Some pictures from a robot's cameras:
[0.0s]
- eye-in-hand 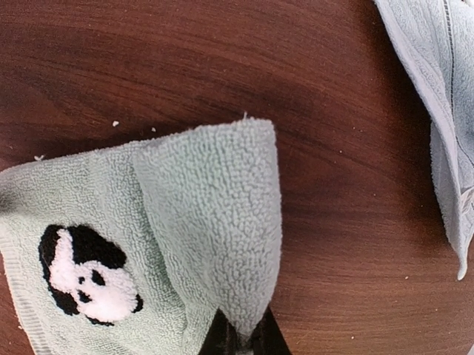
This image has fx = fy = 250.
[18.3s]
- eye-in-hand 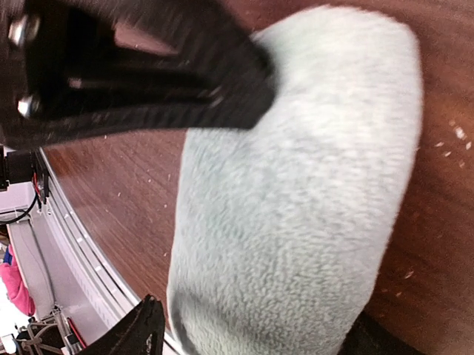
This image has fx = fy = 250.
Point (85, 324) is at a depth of 34.6 centimetres.
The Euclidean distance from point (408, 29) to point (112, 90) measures 9.7 centimetres.
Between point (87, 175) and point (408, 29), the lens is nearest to point (408, 29).
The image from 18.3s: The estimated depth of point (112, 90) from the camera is 5.9 centimetres.
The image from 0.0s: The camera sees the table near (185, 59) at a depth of 12.0 centimetres.
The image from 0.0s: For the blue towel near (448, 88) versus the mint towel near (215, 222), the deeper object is the blue towel.
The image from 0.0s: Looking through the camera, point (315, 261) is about 13.8 centimetres away.
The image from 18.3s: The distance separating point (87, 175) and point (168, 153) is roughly 13.8 centimetres.
